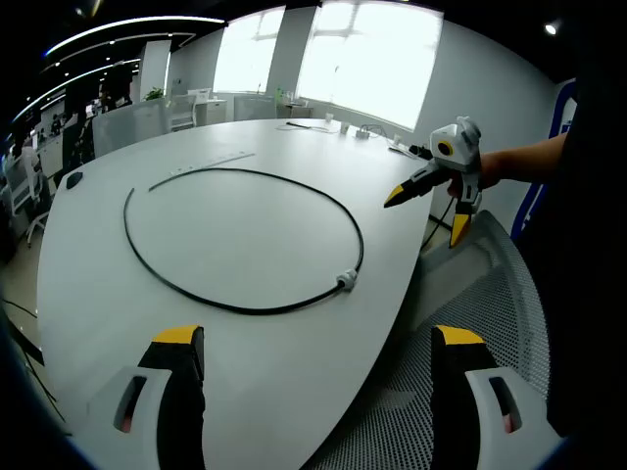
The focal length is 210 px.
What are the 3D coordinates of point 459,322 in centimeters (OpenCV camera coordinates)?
(18.2, 10.9, 20.2)

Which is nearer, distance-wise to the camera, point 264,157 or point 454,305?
point 454,305

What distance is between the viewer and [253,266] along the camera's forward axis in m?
0.282

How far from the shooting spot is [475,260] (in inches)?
9.91

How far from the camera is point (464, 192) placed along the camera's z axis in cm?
25.6

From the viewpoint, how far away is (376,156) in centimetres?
99.6

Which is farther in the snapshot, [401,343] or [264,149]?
[264,149]

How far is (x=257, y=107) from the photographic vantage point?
183.8 centimetres

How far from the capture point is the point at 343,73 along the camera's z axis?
6.999ft

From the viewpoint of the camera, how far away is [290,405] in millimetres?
151

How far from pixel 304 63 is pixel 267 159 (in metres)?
2.922

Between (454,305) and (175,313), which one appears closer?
(175,313)

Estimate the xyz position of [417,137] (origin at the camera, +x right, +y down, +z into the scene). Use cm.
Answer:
(116.9, -115.6, 199.8)

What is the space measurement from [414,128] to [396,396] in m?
2.525

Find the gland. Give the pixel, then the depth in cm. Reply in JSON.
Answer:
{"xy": [345, 281], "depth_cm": 27.7}

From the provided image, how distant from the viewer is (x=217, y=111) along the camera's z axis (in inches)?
111.75

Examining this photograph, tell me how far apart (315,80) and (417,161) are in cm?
220.8

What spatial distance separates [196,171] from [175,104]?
3.280 m
